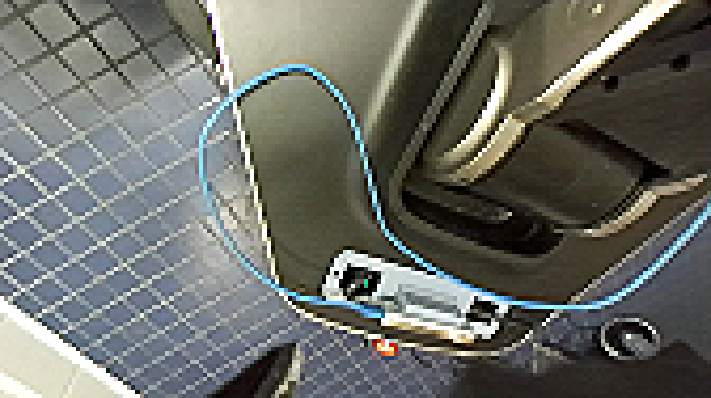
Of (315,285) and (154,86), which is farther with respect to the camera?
(154,86)

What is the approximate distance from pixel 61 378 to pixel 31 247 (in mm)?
234

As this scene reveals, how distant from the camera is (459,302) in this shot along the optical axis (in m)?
0.413

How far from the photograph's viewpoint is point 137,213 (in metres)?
0.612

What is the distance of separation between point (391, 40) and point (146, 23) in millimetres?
394

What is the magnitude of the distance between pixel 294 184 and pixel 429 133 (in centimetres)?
12.1

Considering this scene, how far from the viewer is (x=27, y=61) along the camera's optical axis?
0.497 meters

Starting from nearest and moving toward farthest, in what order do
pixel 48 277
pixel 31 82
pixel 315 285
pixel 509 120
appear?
pixel 509 120 < pixel 315 285 < pixel 31 82 < pixel 48 277

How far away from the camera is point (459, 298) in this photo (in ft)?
1.351

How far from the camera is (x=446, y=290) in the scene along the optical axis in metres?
0.405

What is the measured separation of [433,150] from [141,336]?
0.677m

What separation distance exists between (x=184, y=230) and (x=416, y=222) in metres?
0.453

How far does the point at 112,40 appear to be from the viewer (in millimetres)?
508

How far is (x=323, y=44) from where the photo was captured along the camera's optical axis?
0.930ft

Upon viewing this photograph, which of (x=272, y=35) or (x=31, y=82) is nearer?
(x=272, y=35)

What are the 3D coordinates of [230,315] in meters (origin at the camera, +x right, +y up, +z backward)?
(-0.234, -0.208, -0.739)

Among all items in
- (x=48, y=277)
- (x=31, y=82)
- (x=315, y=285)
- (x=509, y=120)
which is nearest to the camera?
(x=509, y=120)

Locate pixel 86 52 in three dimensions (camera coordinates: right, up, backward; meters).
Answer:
(-0.356, 0.211, -0.508)

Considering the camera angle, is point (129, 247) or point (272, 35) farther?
point (129, 247)

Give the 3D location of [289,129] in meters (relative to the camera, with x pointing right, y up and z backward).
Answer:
(-0.049, 0.064, -0.305)

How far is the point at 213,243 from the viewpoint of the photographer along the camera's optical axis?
66.6 centimetres

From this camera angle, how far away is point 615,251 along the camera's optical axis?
1.428 feet

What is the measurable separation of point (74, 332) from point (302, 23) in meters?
0.703
